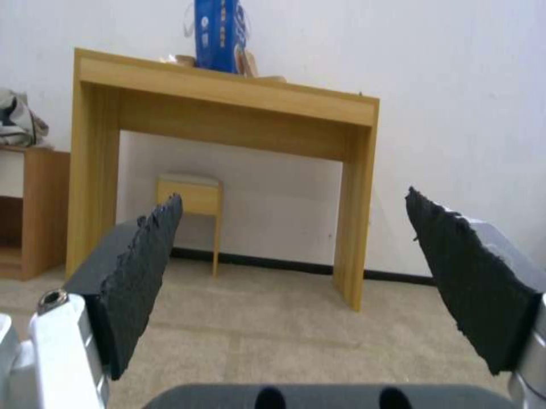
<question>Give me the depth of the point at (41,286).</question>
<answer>1.19 m</answer>
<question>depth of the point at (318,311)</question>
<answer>1.31 m</answer>
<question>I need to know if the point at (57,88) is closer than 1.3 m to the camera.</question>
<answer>no</answer>
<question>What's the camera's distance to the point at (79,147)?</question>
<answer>1.26 m</answer>
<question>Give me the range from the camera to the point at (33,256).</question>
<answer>1.24 m</answer>
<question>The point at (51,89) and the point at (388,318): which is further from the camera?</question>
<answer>the point at (51,89)</answer>
